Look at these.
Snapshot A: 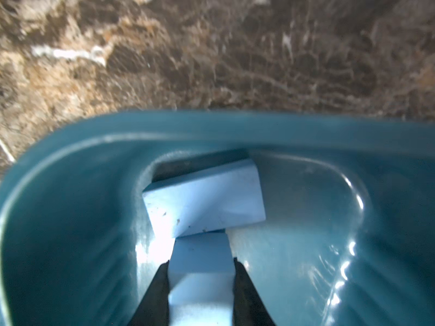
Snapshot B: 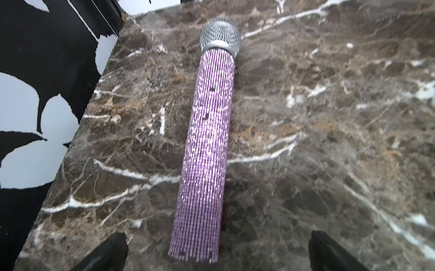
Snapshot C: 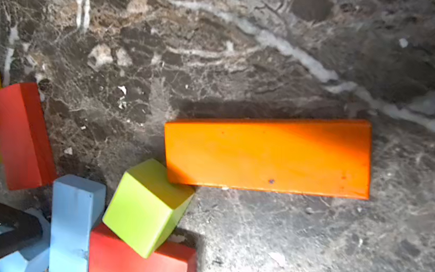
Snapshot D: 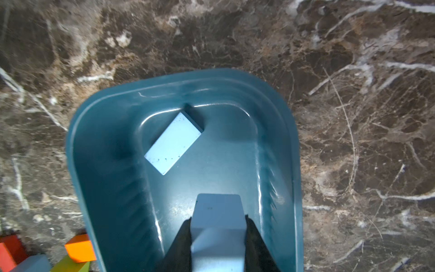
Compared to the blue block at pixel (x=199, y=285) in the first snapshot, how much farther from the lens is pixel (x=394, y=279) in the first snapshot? 2.2 cm
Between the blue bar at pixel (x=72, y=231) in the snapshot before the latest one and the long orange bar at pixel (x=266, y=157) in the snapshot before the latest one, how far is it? 12.0 cm
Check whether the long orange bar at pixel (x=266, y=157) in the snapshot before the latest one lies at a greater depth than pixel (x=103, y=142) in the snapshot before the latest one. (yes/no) no
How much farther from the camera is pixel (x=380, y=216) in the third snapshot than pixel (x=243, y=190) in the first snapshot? 7.4 cm
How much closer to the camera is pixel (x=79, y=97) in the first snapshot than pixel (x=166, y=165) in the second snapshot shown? 10.0 cm
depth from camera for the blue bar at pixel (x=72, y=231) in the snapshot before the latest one 19.7 cm
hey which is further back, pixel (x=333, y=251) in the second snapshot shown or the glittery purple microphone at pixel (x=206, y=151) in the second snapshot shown the glittery purple microphone at pixel (x=206, y=151) in the second snapshot shown
